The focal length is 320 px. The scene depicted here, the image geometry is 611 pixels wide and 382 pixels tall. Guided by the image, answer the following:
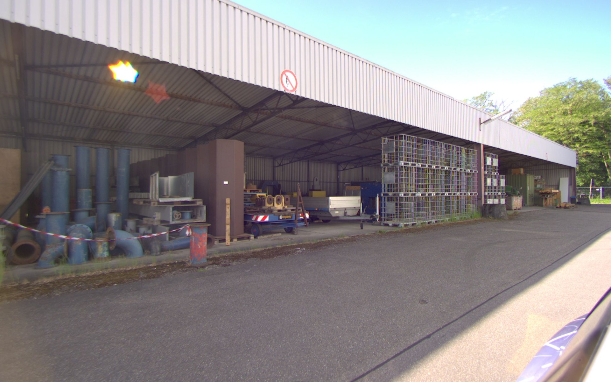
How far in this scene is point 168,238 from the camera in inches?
310

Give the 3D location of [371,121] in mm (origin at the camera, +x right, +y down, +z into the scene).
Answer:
(4068, -3635, 18219)

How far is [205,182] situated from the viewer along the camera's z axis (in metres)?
9.19

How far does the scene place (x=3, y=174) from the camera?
10.4m

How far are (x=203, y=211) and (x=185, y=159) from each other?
6.60ft

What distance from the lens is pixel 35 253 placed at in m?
6.10

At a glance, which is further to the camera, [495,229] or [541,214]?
[541,214]

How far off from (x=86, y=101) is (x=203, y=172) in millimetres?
7103

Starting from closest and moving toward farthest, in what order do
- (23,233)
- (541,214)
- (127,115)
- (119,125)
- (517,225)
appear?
(23,233), (517,225), (127,115), (119,125), (541,214)

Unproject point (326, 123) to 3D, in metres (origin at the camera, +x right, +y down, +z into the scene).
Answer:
(1.40, -3.39, 17.53)

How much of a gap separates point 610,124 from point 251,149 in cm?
5960

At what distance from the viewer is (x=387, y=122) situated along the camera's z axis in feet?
59.4

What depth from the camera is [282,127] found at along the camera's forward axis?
17915 mm

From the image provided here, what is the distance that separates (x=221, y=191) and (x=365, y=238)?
14.1 ft

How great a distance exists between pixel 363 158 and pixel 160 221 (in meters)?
21.9

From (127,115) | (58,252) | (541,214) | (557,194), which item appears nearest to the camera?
(58,252)

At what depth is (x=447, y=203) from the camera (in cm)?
1541

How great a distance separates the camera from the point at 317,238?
881cm

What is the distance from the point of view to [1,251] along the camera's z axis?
210 inches

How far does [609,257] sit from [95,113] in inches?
697

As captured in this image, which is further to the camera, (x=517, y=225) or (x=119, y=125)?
(x=119, y=125)

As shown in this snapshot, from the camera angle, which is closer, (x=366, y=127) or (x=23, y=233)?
(x=23, y=233)

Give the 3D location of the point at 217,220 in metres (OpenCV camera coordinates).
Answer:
(-2.23, 0.83, 8.38)
